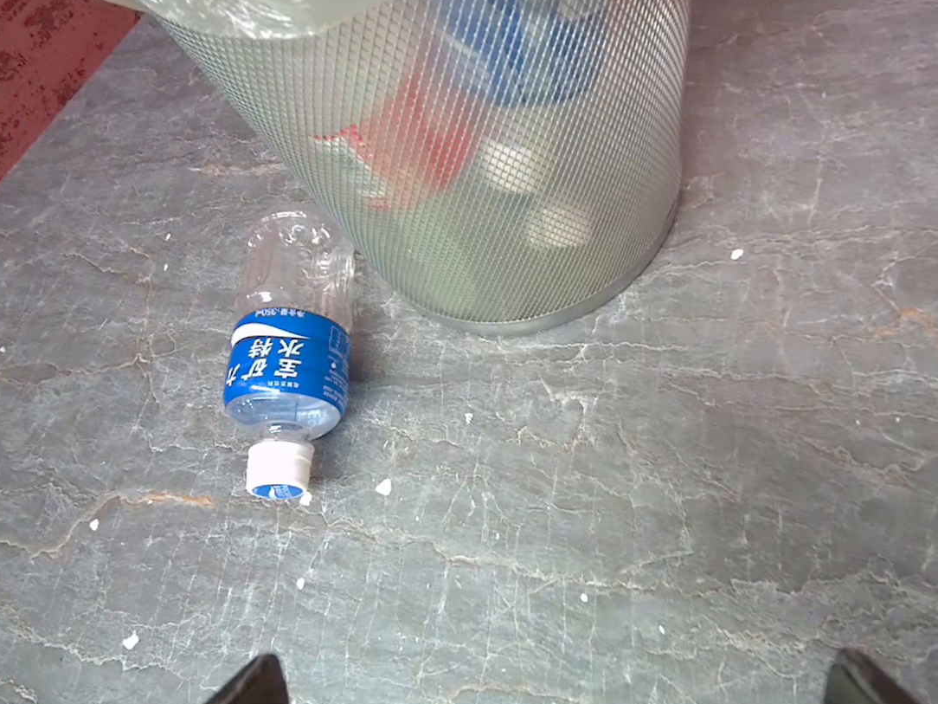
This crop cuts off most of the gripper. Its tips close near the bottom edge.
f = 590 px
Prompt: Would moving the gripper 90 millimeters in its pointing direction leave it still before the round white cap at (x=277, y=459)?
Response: yes

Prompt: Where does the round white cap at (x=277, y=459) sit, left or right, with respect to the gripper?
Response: left

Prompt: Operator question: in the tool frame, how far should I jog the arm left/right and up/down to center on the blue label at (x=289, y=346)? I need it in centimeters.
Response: The in-plane displacement from the gripper axis to the blue label at (x=289, y=346) amounts to 13.4 centimeters to the left and 4.9 centimeters down.

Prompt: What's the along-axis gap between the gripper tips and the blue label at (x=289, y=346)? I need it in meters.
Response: 0.221 meters more.

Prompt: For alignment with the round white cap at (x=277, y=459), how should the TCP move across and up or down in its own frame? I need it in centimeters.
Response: Move the gripper 13.8 centimeters to the left and 9.5 centimeters down.

